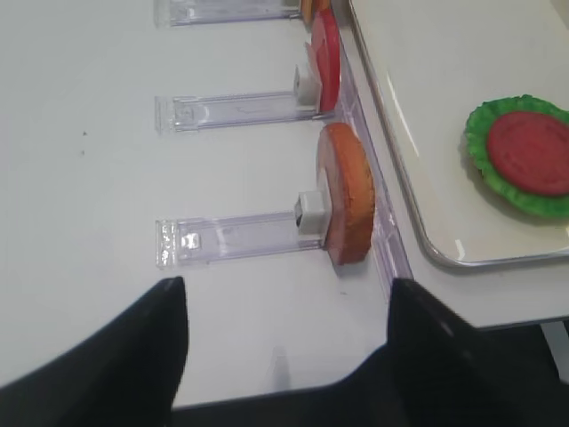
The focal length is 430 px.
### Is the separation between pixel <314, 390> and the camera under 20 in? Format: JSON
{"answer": true}

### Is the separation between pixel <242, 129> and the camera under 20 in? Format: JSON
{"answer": true}

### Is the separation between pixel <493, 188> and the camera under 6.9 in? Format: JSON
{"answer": false}

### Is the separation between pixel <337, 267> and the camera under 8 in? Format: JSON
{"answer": false}

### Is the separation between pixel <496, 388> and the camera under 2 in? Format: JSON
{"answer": false}

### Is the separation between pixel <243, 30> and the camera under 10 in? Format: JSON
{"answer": false}

